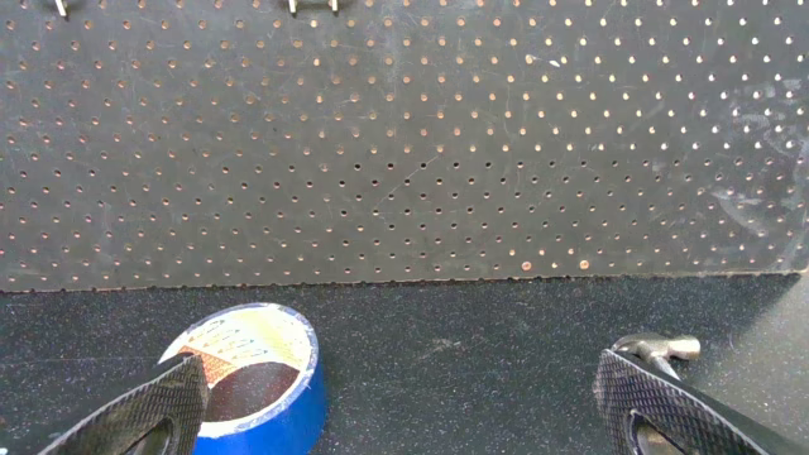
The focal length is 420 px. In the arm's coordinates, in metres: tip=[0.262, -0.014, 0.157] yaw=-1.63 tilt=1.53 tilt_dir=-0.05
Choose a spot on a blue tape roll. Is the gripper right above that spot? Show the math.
Blue tape roll: pixel (279, 430)
Where the gripper would land: below the image
Offset right in the image ≈ -0.065 m
Offset up in the image ≈ 0.058 m
Image right, in the arm's axes = (cos(yaw), sin(yaw)) = (cos(-1.63), sin(-1.63)) = (-0.059, -0.998)
Image up, in the arm's axes = (-sin(yaw), cos(yaw)) = (0.998, -0.059)
Move = offset right × image right + offset up × image up = -0.065 × (-0.059, -0.998) + 0.058 × (0.998, -0.059) = (0.062, 0.061) m
Goal = tip + move = (0.262, -0.014) + (0.062, 0.061) = (0.324, 0.047) m
Distance to move = √(0.062² + 0.061²) = 0.087 m
Lined up (within 0.02 m)? 0.087 ≥ 0.02, so no
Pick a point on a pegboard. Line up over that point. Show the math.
Pegboard: pixel (397, 139)
Where the gripper would land: below the image
Offset right in the image ≈ -0.010 m
Offset up in the image ≈ 0.239 m
Image right, in the arm's axes = (cos(yaw), sin(yaw)) = (cos(-1.63), sin(-1.63)) = (-0.059, -0.998)
Image up, in the arm's axes = (-sin(yaw), cos(yaw)) = (0.998, -0.059)
Move = offset right × image right + offset up × image up = -0.010 × (-0.059, -0.998) + 0.239 × (0.998, -0.059) = (0.239, -0.004) m
Goal = tip + move = (0.262, -0.014) + (0.239, -0.004) = (0.501, -0.018) m
Distance to move = √(0.239² + (-0.004)²) = 0.239 m
Lined up before the move (within 0.02 m)? 0.239 ≥ 0.02, so no
